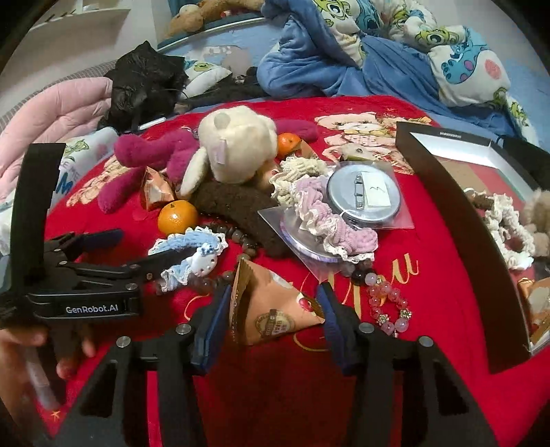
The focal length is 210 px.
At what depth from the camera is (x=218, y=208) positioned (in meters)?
0.17

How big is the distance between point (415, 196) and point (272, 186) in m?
0.14

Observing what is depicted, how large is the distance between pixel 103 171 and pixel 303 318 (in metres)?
0.57

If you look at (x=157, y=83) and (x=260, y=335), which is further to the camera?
(x=157, y=83)

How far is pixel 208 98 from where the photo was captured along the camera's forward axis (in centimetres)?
80.3

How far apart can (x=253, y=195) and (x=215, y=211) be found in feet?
0.13

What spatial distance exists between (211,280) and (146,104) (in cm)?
96.2

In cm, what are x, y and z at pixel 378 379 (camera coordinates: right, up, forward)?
(3.3, -4.5, 4.8)

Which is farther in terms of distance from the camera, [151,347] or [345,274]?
[345,274]

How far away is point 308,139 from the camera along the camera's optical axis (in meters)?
0.28

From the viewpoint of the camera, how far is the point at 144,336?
0.11 m

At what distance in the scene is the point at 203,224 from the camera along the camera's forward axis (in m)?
0.18

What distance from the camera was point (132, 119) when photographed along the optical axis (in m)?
0.68

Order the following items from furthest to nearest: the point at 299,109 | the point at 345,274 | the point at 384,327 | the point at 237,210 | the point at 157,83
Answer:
the point at 157,83 → the point at 299,109 → the point at 237,210 → the point at 345,274 → the point at 384,327

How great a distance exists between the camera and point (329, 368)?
3.47 inches

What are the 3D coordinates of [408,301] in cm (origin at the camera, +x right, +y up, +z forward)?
(8.2, -4.1, 10.5)

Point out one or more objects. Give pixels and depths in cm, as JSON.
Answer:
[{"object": "triangular snack packet", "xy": [275, 309], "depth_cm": 10.3}]

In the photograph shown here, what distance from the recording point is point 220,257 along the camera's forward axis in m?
0.16
